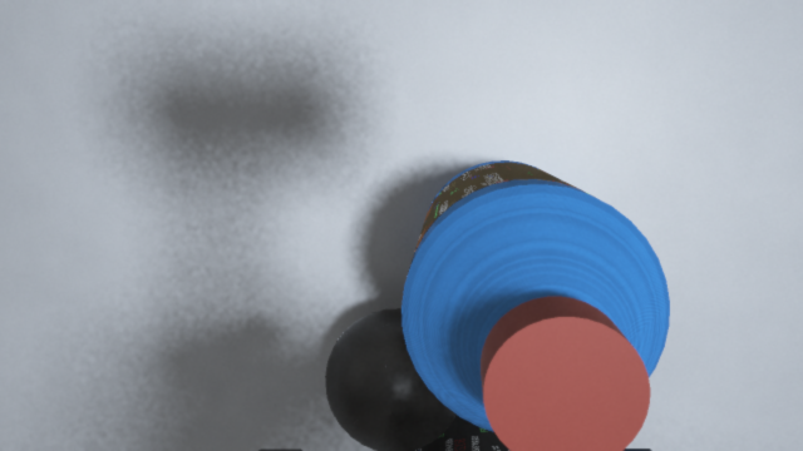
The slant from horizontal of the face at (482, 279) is 55 deg.
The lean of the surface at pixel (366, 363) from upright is 53 deg.
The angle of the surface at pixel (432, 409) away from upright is 54 deg.
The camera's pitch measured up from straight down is 11 deg.
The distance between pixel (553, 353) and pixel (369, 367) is 11.9 cm.
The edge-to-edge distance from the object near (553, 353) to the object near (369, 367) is 0.6 cm.
